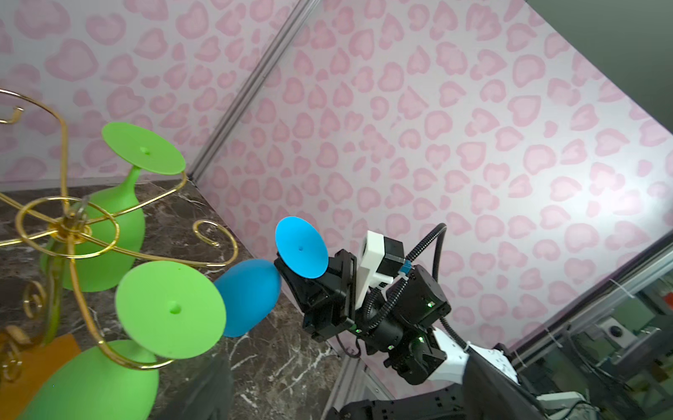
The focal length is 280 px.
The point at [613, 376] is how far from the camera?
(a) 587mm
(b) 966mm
a
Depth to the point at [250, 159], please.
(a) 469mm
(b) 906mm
b
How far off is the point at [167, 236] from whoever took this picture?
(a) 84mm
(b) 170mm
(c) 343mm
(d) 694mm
d
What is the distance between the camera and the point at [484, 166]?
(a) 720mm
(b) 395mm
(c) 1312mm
a
